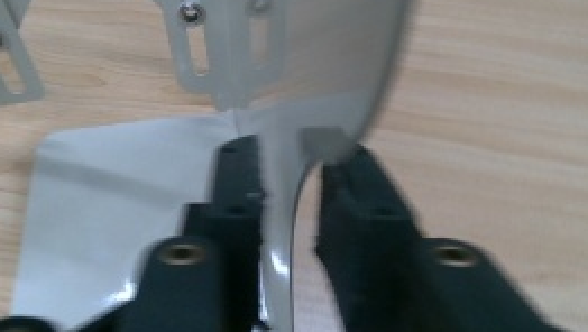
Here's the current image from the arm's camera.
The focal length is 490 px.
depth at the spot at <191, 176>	19.3 cm.
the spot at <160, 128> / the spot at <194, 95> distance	2.5 cm.
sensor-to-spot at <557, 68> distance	24.9 cm.
